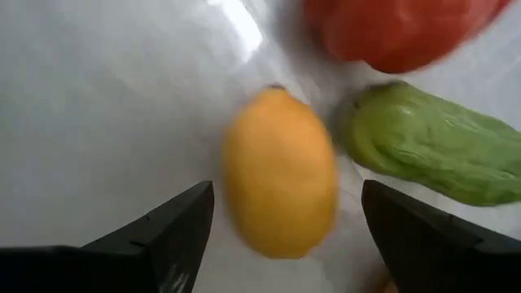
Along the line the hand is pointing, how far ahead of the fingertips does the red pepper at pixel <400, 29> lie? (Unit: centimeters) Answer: About 1.2 centimetres.
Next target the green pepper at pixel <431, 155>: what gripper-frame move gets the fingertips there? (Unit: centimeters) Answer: 6.6 centimetres right, 1.1 centimetres up and 1.5 centimetres forward in the hand's frame.
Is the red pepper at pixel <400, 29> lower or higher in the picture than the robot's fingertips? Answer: The red pepper at pixel <400, 29> is higher in the picture.
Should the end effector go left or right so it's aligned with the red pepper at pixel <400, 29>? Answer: Pretty sure it's right.
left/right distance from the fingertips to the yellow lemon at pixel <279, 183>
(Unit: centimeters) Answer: About 0.4 centimetres left, I think.
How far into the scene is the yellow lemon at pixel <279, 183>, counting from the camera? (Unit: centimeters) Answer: Maybe 10.3 centimetres.
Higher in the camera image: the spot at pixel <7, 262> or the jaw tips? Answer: In the camera image, the jaw tips appear higher than the spot at pixel <7, 262>.
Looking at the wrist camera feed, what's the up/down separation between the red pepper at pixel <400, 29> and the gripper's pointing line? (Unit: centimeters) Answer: Approximately 6.3 centimetres up.
